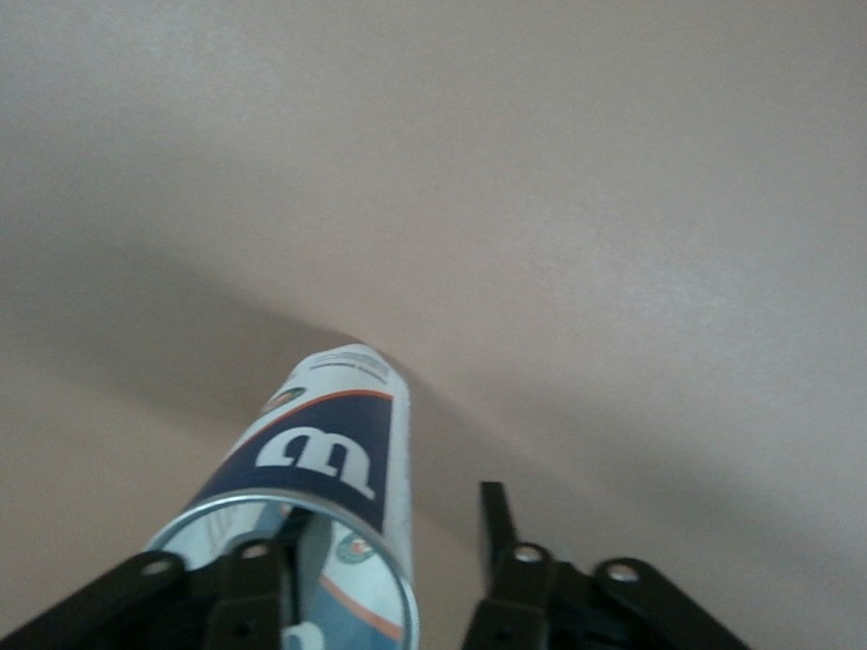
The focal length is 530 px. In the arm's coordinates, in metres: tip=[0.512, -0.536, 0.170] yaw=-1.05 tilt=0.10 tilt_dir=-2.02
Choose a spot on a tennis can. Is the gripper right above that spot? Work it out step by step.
Tennis can: at (325, 469)
Going straight down, the gripper lands at: (404, 529)
Gap right in the image: about -0.024 m
Gap up in the image: about 0.021 m
Image right, in the arm's axes = (cos(yaw), sin(yaw)) = (cos(-1.05), sin(-1.05)) = (0.498, -0.867)
Image up, in the arm's axes = (-sin(yaw), cos(yaw)) = (0.867, 0.498)
Move = gap right * image right + gap up * image up = -0.024 * (0.498, -0.867) + 0.021 * (0.867, 0.498) = (0.006, 0.031) m
New position = tip + move = (0.512, -0.536) + (0.006, 0.031) = (0.518, -0.505) m
Length of the move = sqrt(0.006^2 + 0.031^2) = 0.032 m
Lined up (within 0.02 m)? 0.032 >= 0.02, so no
